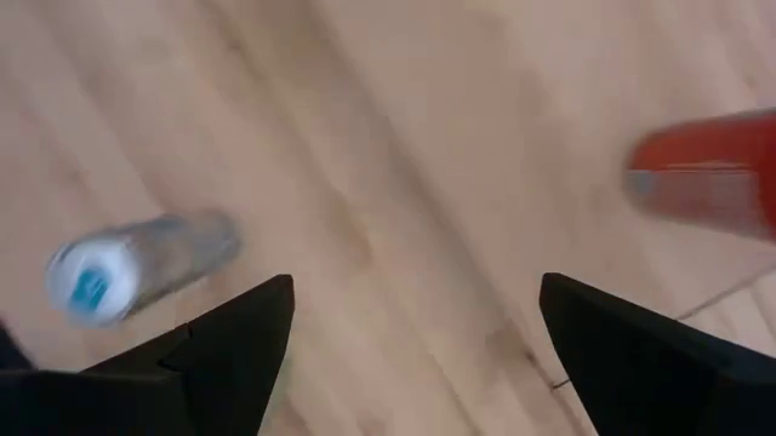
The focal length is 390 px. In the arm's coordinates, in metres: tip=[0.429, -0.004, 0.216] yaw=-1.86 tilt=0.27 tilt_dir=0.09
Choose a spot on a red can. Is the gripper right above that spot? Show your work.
Red can: pixel (701, 165)
Going straight down, the gripper lands at: (425, 215)
Gap right in the picture ≈ 0.146 m
Gap up in the picture ≈ 0.038 m
Picture right, in the arm's axes = (cos(yaw), sin(yaw)) = (cos(-1.86), sin(-1.86)) = (-0.285, -0.958)
Picture up, in the arm's axes = (-sin(yaw), cos(yaw)) = (0.958, -0.285)
Move = gap right · picture right + gap up · picture up = 0.146 · (-0.285, -0.958) + 0.038 · (0.958, -0.285) = (-0.005, -0.151) m
Goal = tip + move = (0.429, -0.004) + (-0.005, -0.151) = (0.424, -0.155) m
Length of the move = √((-0.005)² + (-0.151)²) = 0.151 m
Lined up (within 0.02 m)? 0.151 ≥ 0.02, so no
